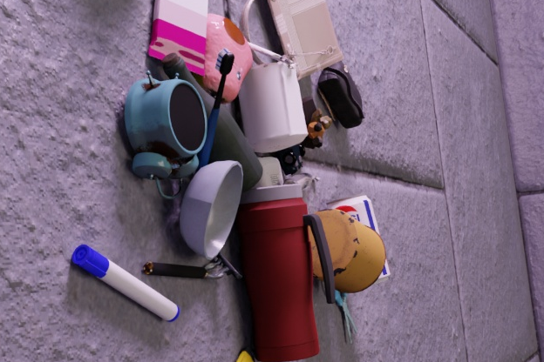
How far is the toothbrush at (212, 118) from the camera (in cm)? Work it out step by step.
Edges: (228, 50), (199, 169)
Physical size parallel to the image plane ≈ 12.5 cm
Apparent size = sqrt((228 - 199)^2 + (169 - 50)^2) = 122 px
Focal length ≈ 800 px
Distance = focal length * physical size / apparent size = 800 * 12.5 / 122 = 82.0 cm
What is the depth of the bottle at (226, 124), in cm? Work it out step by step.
Edges: (173, 52), (250, 188)
Physical size parallel to the image plane ≈ 16.9 cm
Apparent size = sqrt((250 - 173)^2 + (188 - 52)^2) = 156 px
Distance = focal length * physical size / apparent size = 800 * 16.9 / 156 = 86.7 cm
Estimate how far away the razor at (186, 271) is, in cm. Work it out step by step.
Edges: (142, 272), (240, 273)
Physical size parallel to the image plane ≈ 10.2 cm
Apparent size = sqrt((240 - 142)^2 + (273 - 272)^2) = 98 px
Distance = focal length * physical size / apparent size = 800 * 10.2 / 98 = 83.3 cm
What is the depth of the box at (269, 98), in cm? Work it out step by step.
Edges: (251, 43), (270, 153)
Physical size parallel to the image plane ≈ 13.8 cm
Apparent size = sqrt((270 - 251)^2 + (153 - 43)^2) = 112 px
Distance = focal length * physical size / apparent size = 800 * 13.8 / 112 = 98.6 cm
